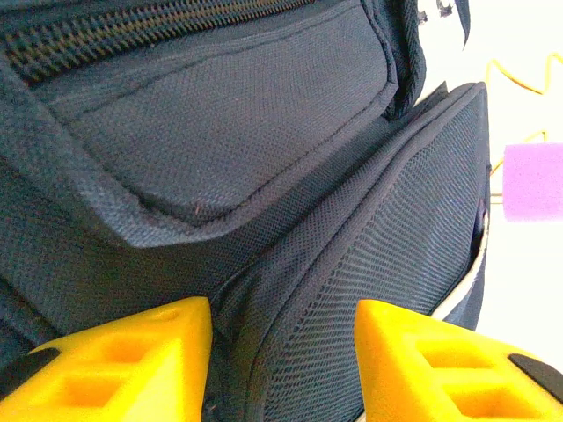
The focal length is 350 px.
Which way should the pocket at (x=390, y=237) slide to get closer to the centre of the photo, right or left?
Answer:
Left
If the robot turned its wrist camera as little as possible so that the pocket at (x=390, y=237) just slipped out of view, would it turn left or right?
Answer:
Left
